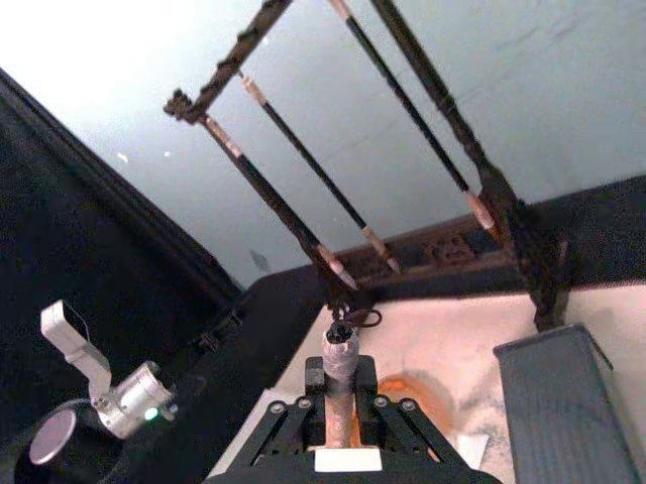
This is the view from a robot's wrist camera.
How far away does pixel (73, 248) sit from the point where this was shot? Somewhere near 96.3 centimeters.
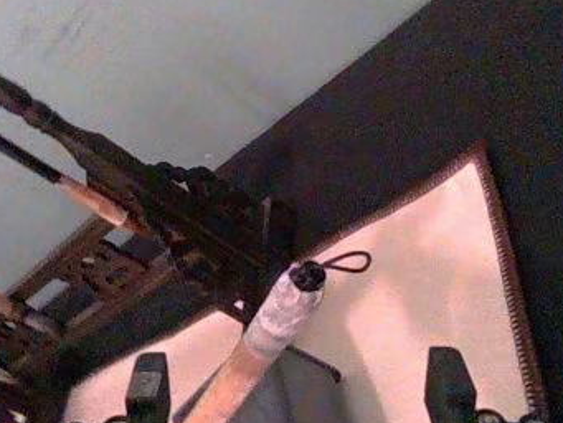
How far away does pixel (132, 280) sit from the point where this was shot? Somewhere near 38.3 centimeters.
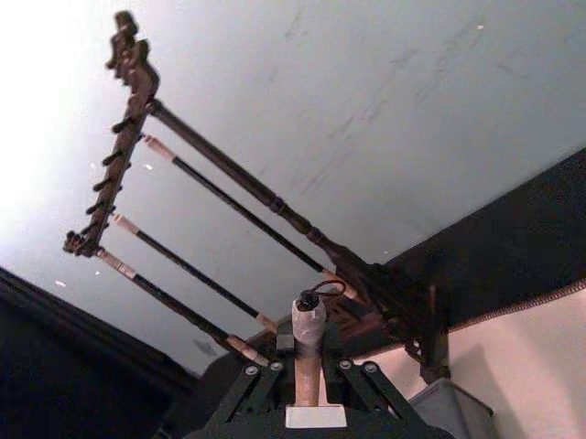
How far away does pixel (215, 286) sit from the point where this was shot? Somewhere near 38.4 centimeters.
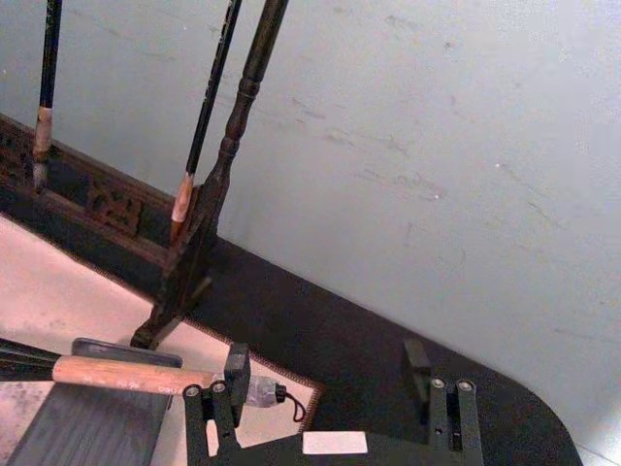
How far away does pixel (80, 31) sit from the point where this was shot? Somewhere near 44.0 centimeters.
